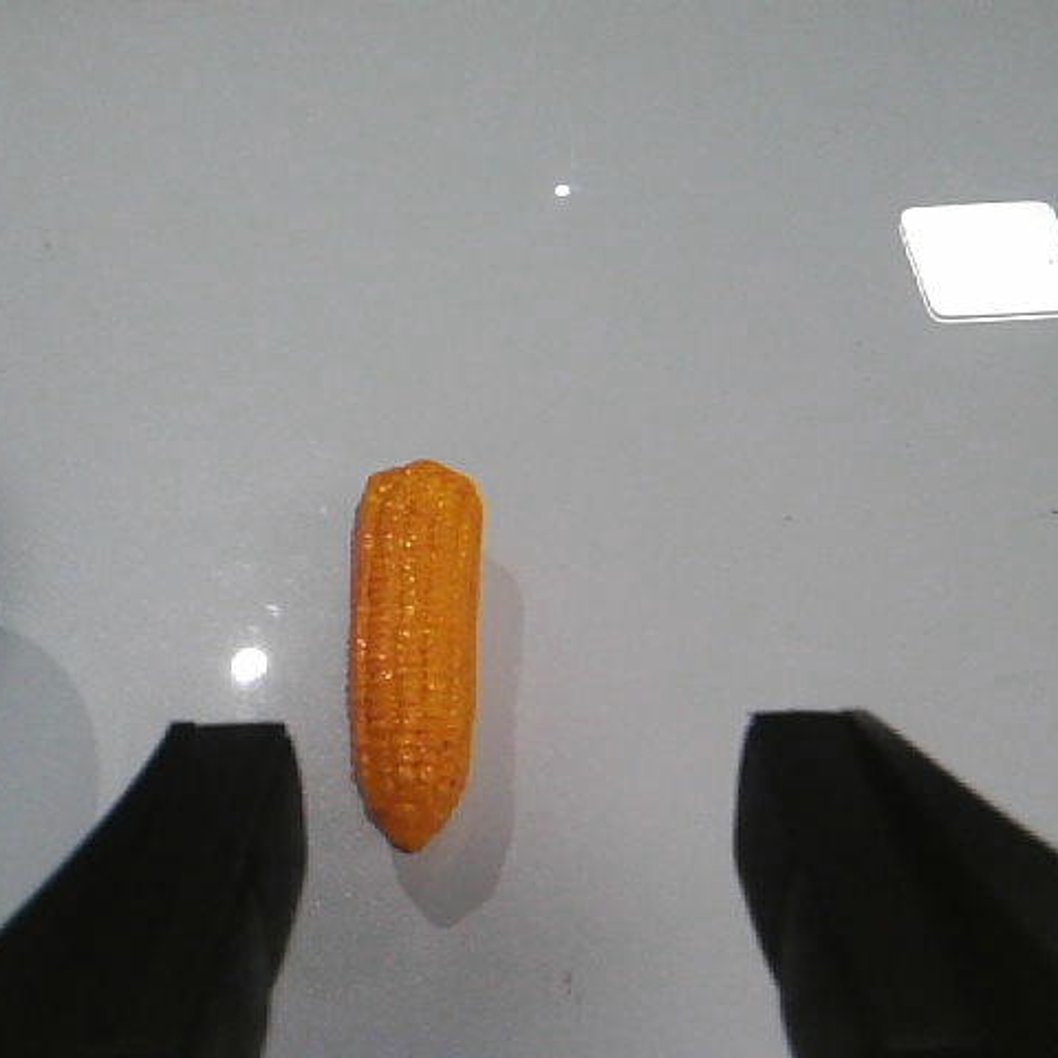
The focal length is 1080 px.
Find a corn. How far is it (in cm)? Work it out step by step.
Pixel: (419, 508)
Endpoints: (405, 849), (420, 462)
Size in the image = √((420 - 405)² + (849 - 462)²) = 387 px
Physical size ≈ 13.2 cm
Distance from the camera = focal length × physical size / size in the image = 1080 × 13.2 / 387 = 36.8 cm
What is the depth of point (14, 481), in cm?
44.4
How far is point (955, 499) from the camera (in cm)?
41.6
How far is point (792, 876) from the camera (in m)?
0.096
